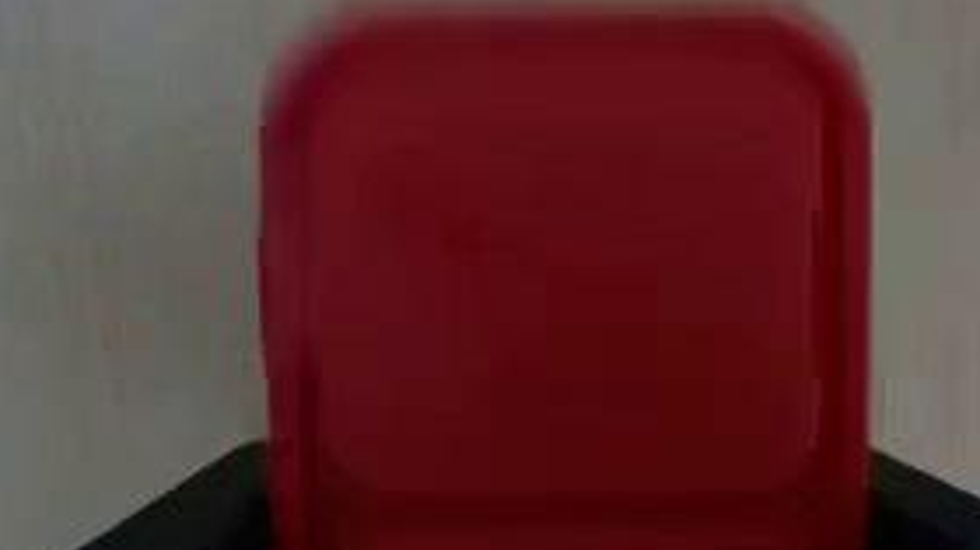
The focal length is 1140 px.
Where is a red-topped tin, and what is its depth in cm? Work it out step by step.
Pixel: (565, 408)
Edges: (271, 413), (866, 413)
Apparent size = 866 - 271 = 595 px
Physical size ≈ 4.6 cm
Distance = focal length * physical size / apparent size = 1140 * 4.6 / 595 = 8.8 cm
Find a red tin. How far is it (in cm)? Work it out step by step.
Pixel: (330, 492)
Edges: (271, 411), (869, 411)
Apparent size = 869 - 271 = 598 px
Physical size ≈ 4.7 cm
Distance = focal length * physical size / apparent size = 1140 * 4.7 / 598 = 9.0 cm
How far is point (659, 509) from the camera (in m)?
0.09
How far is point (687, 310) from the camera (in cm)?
8.5
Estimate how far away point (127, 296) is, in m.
0.32
